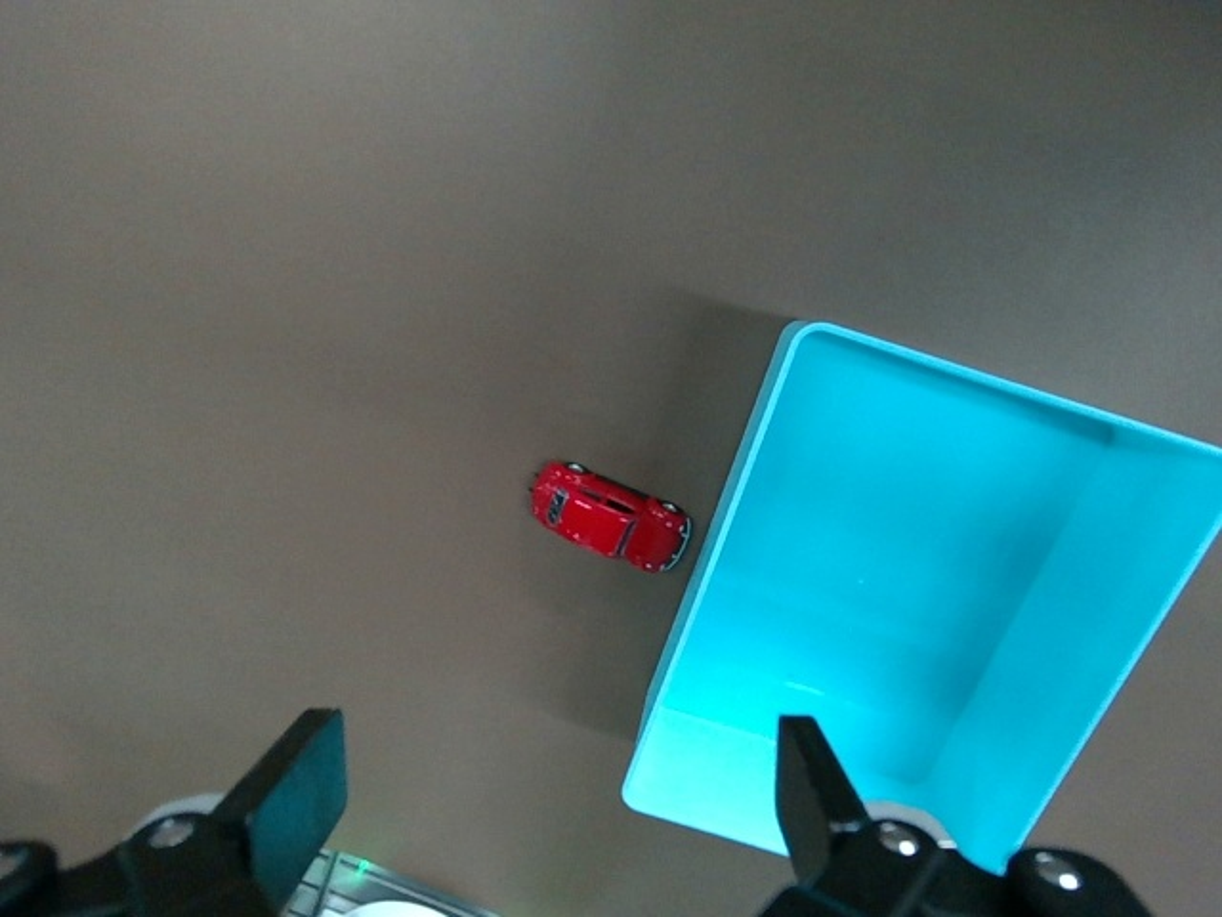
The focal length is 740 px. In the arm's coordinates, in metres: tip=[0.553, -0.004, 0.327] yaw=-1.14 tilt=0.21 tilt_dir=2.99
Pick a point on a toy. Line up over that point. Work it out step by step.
Toy: at (611, 514)
Spot straight below the gripper: (651, 412)
Offset right in the picture ~ -0.023 m
Offset up in the picture ~ -0.062 m
Picture right, in the arm's axes = (cos(yaw), sin(yaw)) = (cos(-1.14), sin(-1.14)) = (0.418, -0.909)
Picture up, in the arm's axes = (-sin(yaw), cos(yaw)) = (0.909, 0.418)
Move = offset right * picture right + offset up * picture up = -0.023 * (0.418, -0.909) + (-0.062) * (0.909, 0.418) = (-0.066, -0.005) m
Target = tip + move = (0.553, -0.004) + (-0.066, -0.005) = (0.487, -0.009) m
Length of the move = sqrt((-0.066)**2 + (-0.005)**2) = 0.066 m
Lined up already (within 0.02 m)? 0.066 >= 0.02, so no
